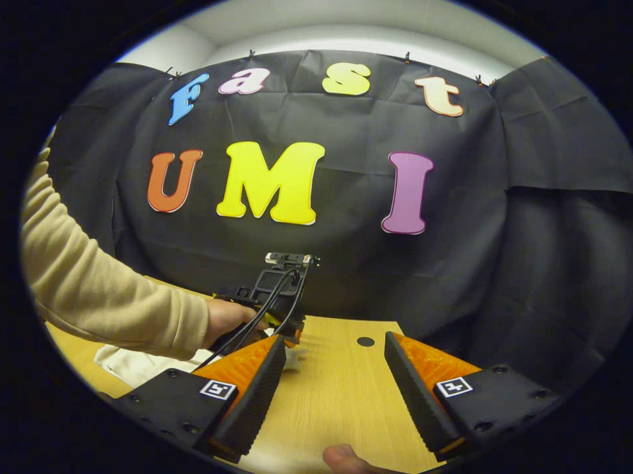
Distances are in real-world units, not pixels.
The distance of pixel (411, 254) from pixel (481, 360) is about 587 millimeters.
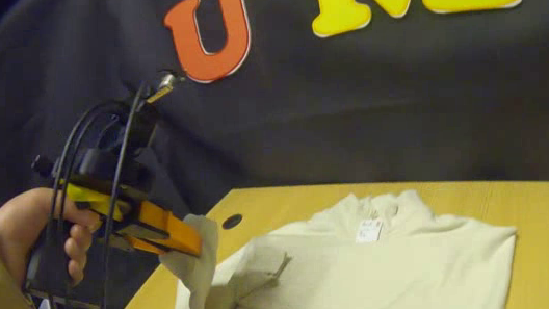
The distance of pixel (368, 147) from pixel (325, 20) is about 310 millimeters.
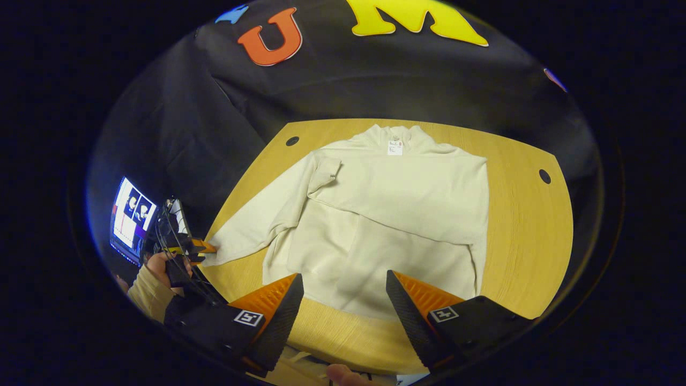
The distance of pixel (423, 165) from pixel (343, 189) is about 198 millimeters.
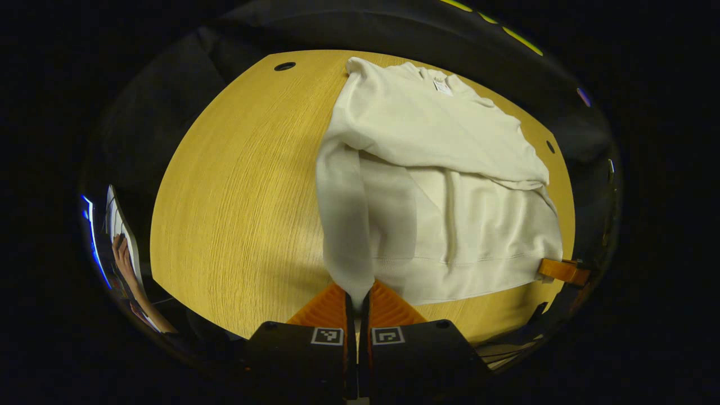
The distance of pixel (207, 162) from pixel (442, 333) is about 267 millimeters.
